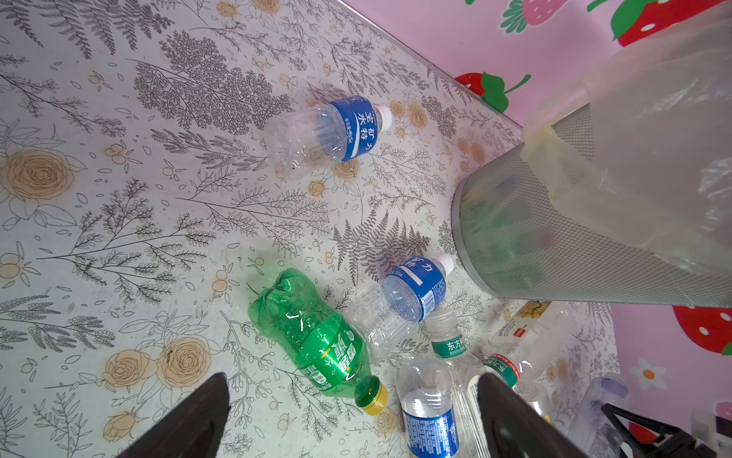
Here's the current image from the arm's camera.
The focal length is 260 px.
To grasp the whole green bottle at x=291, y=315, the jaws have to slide left.
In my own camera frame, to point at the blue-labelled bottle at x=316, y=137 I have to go up.
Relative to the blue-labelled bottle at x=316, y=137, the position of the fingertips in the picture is lower.
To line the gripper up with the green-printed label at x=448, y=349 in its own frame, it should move 0.12 m right and 0.17 m down.
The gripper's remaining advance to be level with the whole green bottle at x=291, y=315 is 0.11 m.
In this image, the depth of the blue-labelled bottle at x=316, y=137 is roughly 0.26 m.
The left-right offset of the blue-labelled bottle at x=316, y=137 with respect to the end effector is 0.04 m left.
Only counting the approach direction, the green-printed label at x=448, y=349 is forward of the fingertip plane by 0.16 m.
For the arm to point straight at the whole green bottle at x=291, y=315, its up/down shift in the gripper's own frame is 0.07 m down.
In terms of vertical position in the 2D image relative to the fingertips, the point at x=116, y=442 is further down.
